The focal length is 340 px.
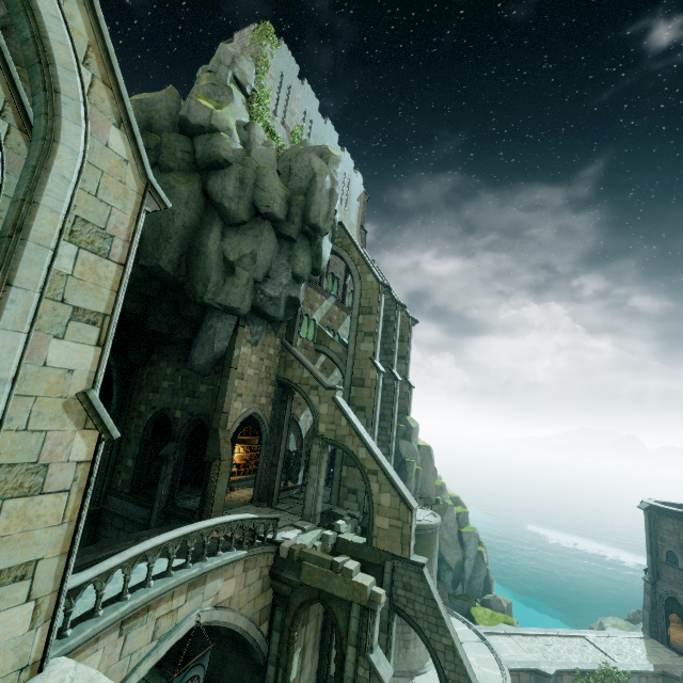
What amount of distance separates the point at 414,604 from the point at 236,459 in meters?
13.5

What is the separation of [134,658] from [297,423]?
606 inches

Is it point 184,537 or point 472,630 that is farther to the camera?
point 472,630

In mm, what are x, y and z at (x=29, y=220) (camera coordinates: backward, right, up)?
(-6906, -6313, 2450)

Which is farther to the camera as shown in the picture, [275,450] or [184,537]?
[275,450]

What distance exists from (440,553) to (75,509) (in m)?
29.1

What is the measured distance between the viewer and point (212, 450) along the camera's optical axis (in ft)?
58.3

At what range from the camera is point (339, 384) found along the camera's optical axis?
30516mm

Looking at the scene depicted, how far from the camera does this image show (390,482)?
17.5 m

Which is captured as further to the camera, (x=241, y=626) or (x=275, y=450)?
(x=275, y=450)

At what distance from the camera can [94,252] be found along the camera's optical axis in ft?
26.3

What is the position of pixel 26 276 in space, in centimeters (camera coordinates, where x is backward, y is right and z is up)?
(-684, -631, 129)

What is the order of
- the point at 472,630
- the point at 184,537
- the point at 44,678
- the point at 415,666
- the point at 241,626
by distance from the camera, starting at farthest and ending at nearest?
the point at 472,630 → the point at 415,666 → the point at 241,626 → the point at 184,537 → the point at 44,678

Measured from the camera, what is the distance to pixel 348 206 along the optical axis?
34.8 meters

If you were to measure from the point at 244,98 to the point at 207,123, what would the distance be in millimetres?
4862

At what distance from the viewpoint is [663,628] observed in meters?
26.1

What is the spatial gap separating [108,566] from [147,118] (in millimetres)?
21505

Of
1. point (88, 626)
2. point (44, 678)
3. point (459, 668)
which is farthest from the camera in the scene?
point (459, 668)

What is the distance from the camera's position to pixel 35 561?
7.09 metres

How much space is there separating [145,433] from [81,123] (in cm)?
1763

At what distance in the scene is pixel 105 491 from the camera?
2052 centimetres

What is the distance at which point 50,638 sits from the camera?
727 cm

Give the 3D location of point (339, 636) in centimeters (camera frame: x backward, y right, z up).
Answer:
(-1325, -6, -1145)
